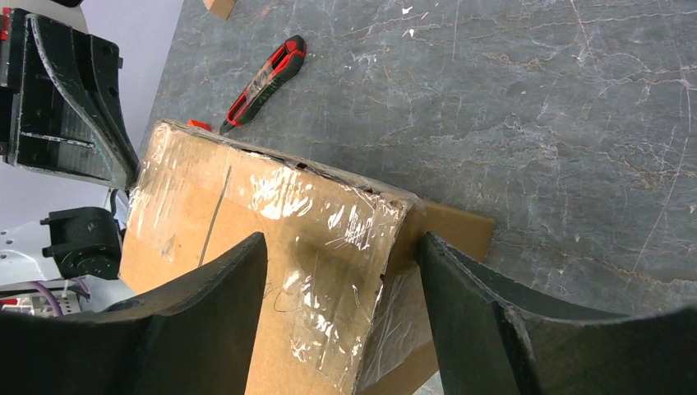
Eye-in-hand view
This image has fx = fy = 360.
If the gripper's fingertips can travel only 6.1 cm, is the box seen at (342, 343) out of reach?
no

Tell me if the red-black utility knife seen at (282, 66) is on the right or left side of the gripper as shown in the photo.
left

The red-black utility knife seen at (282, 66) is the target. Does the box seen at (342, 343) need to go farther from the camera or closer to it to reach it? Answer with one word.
farther

